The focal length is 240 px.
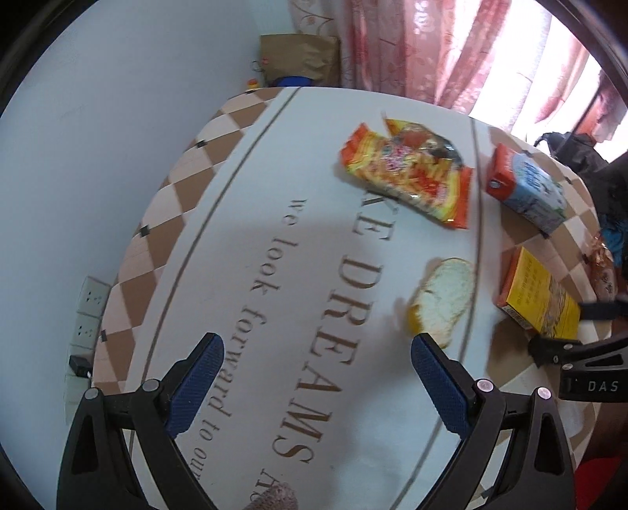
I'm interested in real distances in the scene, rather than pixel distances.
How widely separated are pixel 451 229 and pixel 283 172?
5.76 inches

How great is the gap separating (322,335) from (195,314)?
0.095 meters

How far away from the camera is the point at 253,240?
177mm

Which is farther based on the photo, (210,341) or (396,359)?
(396,359)

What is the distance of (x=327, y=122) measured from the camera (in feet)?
0.707

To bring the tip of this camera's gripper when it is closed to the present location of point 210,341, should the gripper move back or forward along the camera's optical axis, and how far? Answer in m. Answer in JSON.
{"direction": "back", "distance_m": 0.034}

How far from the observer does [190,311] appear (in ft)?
0.537

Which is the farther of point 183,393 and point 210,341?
point 210,341

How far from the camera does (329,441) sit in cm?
12.3

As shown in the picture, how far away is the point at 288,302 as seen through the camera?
15.8 cm

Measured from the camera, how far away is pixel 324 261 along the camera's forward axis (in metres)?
0.164

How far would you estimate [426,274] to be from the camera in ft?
0.498

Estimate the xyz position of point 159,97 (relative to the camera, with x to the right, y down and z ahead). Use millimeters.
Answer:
(-379, -412, 385)

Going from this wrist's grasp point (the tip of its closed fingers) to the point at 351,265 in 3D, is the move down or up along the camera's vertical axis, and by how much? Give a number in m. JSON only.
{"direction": "up", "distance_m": 0.035}

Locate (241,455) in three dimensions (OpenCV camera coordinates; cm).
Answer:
(-5.1, 13.2, 12.3)

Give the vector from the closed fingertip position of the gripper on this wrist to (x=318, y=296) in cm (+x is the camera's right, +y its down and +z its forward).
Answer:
(0.3, -1.5, 2.6)

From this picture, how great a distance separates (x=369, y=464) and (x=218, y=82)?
88.7cm

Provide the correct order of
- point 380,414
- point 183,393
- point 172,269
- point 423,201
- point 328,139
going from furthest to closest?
point 328,139 > point 172,269 > point 423,201 > point 380,414 > point 183,393

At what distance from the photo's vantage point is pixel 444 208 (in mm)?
152

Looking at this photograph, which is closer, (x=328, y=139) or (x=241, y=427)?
(x=241, y=427)

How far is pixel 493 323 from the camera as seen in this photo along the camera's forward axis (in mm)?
133

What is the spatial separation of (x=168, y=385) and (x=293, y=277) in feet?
0.362

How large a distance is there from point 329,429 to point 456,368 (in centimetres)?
9.2

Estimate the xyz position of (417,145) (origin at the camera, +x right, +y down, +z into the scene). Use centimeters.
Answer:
(8.7, -10.2, 17.2)

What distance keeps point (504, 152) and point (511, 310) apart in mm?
136

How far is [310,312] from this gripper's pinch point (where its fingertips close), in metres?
0.024

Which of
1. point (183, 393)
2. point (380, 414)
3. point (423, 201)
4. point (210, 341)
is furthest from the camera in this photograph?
point (423, 201)
